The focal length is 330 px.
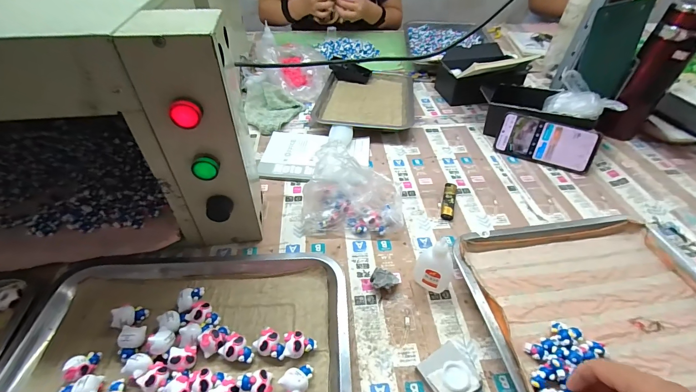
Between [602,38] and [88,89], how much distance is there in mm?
779

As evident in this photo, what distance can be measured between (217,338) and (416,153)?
18.01 inches

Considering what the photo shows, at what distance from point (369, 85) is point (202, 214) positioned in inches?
21.98

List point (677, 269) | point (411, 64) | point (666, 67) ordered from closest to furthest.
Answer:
point (677, 269)
point (666, 67)
point (411, 64)

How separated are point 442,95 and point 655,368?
619 millimetres

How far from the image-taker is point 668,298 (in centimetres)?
41.5

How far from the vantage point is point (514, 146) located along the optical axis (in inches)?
24.65

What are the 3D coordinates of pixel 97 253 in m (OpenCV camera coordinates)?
(-0.352, 0.080, 0.458)

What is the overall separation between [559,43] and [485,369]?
0.825 m

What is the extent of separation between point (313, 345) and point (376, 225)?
0.619 ft

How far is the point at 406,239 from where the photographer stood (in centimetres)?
48.0

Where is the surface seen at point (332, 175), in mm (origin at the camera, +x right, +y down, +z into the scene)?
(-22, -29, 467)

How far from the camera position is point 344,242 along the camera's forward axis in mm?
474

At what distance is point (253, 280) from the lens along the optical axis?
42.1 centimetres

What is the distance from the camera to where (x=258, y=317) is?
387 mm

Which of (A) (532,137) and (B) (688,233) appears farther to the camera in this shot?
(A) (532,137)

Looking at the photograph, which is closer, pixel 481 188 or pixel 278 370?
pixel 278 370

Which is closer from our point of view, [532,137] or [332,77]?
[532,137]

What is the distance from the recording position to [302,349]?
34.5cm

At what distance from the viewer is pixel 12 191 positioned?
51.7 cm

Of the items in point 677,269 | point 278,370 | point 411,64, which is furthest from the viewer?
point 411,64

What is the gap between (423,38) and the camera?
0.995 meters

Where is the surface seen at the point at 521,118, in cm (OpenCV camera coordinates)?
(32.7, -14.6, 61.4)
